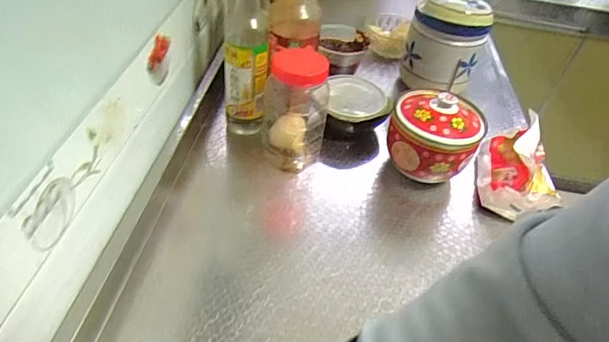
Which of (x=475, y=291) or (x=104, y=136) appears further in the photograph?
(x=104, y=136)

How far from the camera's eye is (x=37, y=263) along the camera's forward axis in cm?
33.9

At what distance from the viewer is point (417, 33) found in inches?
28.33

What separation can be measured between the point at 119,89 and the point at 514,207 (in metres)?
0.490

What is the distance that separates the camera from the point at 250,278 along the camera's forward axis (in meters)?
0.485

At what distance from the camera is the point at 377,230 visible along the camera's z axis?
0.555m

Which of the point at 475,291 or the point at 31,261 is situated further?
the point at 31,261

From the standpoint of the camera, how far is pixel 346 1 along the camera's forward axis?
106.1cm

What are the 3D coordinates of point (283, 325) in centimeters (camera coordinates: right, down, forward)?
(-2.2, 16.0, 45.1)

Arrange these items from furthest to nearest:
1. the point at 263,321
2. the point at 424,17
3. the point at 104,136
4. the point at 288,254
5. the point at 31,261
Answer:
the point at 424,17 → the point at 288,254 → the point at 263,321 → the point at 104,136 → the point at 31,261

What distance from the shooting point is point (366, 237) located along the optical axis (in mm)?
546

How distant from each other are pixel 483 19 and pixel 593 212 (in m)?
0.540

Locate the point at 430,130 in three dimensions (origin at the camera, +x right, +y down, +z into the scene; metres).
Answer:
(0.158, -0.050, 0.545)

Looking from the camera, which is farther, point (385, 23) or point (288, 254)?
point (385, 23)

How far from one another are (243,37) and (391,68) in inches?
14.86

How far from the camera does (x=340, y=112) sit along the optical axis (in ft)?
2.117

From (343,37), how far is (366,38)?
44mm

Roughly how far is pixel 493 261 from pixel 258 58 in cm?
40.5

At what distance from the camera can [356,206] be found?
0.585 metres

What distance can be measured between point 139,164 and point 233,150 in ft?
0.574

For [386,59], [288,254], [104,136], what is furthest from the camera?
[386,59]

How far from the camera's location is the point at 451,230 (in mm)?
570

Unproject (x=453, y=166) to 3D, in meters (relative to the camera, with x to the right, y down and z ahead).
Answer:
(0.199, -0.006, 0.580)
